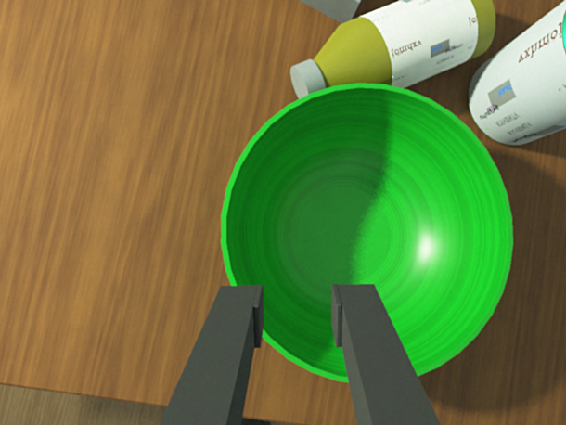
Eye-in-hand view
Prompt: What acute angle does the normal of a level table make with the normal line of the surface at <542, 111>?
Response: 90°

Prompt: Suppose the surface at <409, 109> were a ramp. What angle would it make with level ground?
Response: 79°

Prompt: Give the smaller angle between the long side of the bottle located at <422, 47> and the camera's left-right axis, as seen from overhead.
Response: 25°

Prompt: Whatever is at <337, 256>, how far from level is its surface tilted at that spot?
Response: 0°

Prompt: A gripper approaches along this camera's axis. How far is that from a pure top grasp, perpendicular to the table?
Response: 8°

